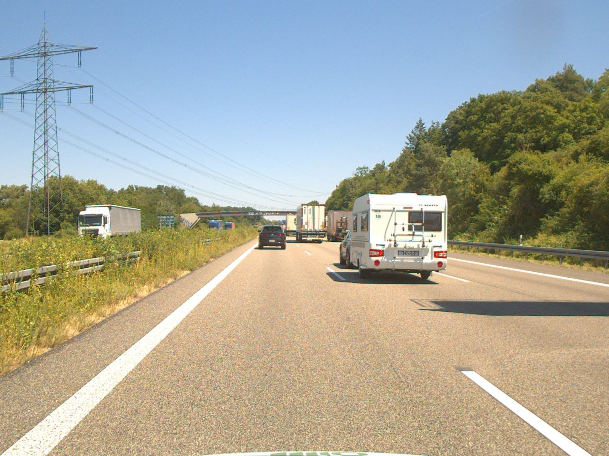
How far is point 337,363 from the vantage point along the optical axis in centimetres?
698

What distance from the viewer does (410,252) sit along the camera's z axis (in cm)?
1646

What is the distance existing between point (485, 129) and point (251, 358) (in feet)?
237

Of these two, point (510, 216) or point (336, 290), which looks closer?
point (336, 290)

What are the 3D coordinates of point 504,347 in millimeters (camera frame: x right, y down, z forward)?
(2621, 1492, 8135)

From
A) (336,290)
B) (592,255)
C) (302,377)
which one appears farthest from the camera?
(592,255)

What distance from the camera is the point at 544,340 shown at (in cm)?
862

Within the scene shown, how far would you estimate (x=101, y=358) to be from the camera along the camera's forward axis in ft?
23.6

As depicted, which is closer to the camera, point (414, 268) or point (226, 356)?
point (226, 356)

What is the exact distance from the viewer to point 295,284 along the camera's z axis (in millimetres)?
16957

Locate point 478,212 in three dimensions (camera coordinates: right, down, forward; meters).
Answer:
(15.43, -1.32, 55.00)

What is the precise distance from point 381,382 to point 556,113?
61.0m

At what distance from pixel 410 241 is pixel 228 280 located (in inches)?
213

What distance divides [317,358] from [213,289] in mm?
8309

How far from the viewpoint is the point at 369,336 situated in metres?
8.81

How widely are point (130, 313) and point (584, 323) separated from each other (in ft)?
25.3

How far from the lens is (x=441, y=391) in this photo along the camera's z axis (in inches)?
234

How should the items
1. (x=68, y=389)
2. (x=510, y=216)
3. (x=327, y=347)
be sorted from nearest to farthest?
(x=68, y=389), (x=327, y=347), (x=510, y=216)

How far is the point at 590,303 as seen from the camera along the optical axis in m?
13.2

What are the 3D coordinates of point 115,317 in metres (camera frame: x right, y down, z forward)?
(-3.22, 1.45, 10.40)

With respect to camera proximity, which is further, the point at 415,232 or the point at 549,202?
the point at 549,202

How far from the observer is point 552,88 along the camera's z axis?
78653mm

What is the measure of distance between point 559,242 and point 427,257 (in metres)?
20.6
